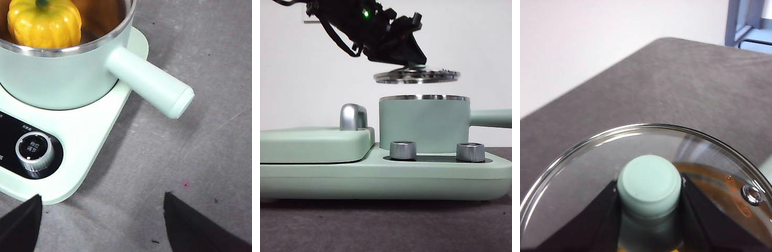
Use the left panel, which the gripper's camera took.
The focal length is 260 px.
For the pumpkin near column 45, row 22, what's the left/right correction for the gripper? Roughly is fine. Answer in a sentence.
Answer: Compared with the fingertips, the pumpkin near column 45, row 22 sits off to the side by 60 millimetres to the left.
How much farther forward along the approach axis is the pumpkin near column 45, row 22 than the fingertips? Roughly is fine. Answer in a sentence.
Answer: The axial distance from the jaws to the pumpkin near column 45, row 22 is 197 millimetres.
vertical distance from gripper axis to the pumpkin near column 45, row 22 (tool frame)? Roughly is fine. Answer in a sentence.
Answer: Aligning the fingers with the pumpkin near column 45, row 22, as seen in the wrist camera, takes a vertical move of 86 millimetres up.
